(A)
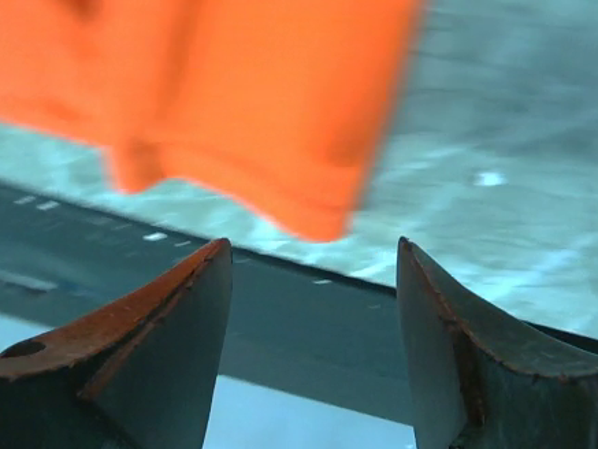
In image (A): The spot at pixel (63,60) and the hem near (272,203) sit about 83 millimeters from each other.
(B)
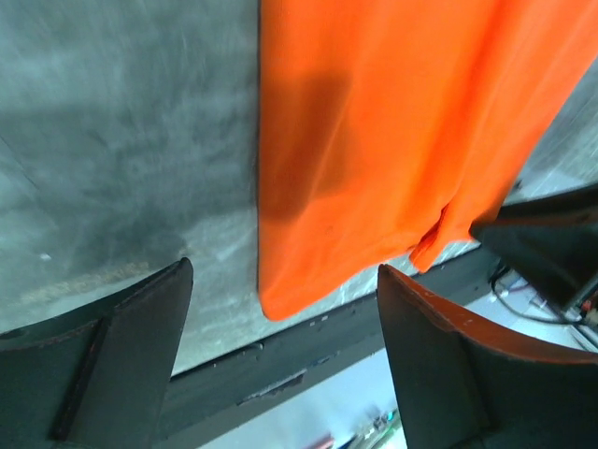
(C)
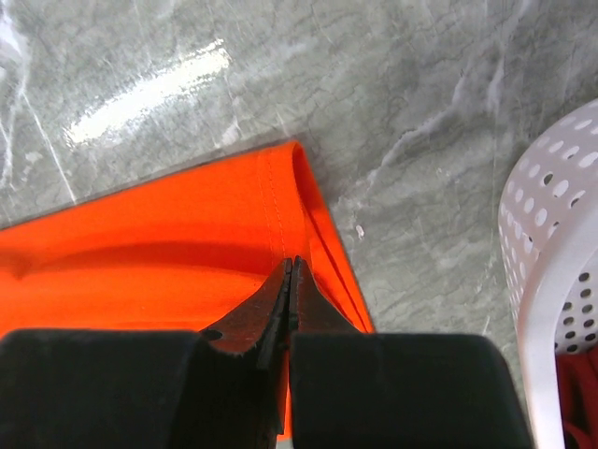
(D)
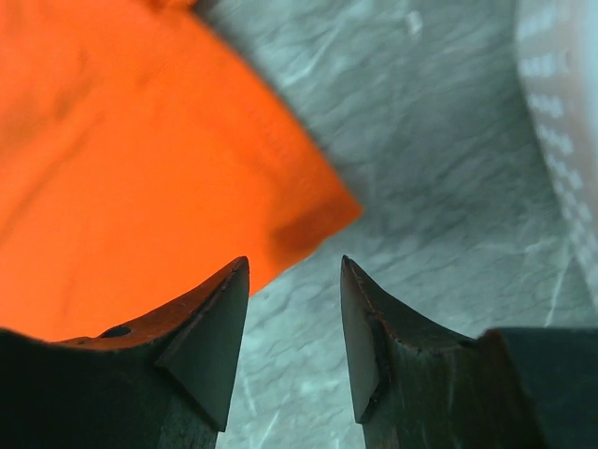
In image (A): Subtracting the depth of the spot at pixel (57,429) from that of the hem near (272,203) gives 135 millimeters.
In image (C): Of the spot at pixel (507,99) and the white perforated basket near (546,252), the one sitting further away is the spot at pixel (507,99).
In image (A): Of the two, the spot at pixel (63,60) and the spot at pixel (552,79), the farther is the spot at pixel (63,60).
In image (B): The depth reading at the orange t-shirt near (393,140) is 171 millimeters.
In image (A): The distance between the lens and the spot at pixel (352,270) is 234 millimeters.
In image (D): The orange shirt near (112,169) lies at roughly 164 millimeters from the camera.
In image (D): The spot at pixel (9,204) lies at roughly 177 millimeters from the camera.
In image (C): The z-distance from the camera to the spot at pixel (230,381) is 47 millimeters.
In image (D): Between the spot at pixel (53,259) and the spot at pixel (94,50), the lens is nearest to the spot at pixel (94,50).
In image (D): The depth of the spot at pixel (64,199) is 173 millimeters.
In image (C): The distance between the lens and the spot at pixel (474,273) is 208 millimeters.
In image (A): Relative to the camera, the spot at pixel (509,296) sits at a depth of 221 millimeters.
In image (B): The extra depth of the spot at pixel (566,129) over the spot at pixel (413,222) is 58 millimeters.
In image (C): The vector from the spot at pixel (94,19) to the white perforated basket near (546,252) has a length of 195 millimeters.
